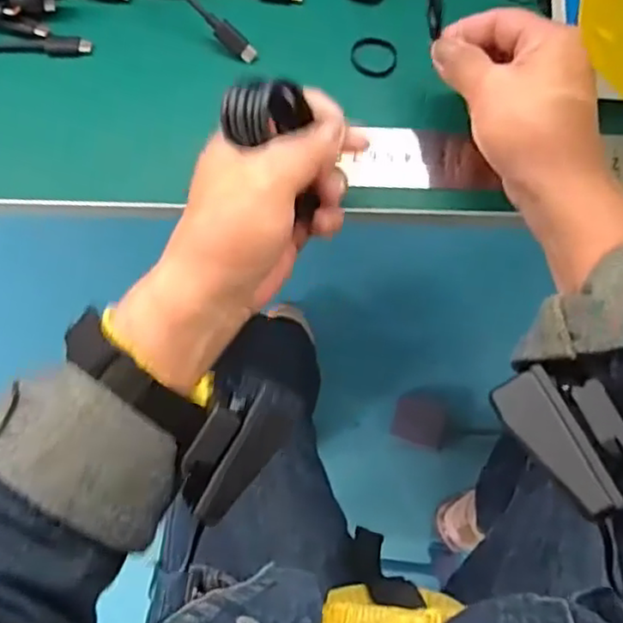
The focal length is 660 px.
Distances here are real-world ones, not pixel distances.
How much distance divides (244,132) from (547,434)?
188 millimetres

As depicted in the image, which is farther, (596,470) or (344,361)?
(344,361)

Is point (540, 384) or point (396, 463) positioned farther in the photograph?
point (396, 463)

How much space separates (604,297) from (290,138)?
5.92 inches

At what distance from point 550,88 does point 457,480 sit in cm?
83.6

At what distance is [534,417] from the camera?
0.297 m

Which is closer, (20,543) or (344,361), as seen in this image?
(20,543)

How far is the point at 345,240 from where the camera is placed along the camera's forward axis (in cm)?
109.4

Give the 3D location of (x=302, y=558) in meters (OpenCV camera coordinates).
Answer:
(-0.007, 0.190, 0.509)

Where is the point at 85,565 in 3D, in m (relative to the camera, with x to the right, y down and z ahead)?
(-0.097, 0.109, 0.284)

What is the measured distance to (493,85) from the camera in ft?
1.014

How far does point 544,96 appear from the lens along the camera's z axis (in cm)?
30.1

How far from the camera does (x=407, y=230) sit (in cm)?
106.7

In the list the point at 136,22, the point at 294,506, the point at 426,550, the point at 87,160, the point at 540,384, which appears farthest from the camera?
the point at 426,550

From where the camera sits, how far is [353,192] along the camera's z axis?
14.47 inches

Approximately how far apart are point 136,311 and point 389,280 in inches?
32.87

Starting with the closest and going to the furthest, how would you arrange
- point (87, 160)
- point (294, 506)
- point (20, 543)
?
point (20, 543) → point (294, 506) → point (87, 160)

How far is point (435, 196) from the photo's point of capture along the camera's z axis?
36.7cm

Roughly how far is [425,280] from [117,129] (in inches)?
21.68

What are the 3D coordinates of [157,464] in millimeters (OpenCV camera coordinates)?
(-69, 68, 295)

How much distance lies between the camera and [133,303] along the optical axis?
0.943 feet

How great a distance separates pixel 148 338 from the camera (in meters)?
0.285
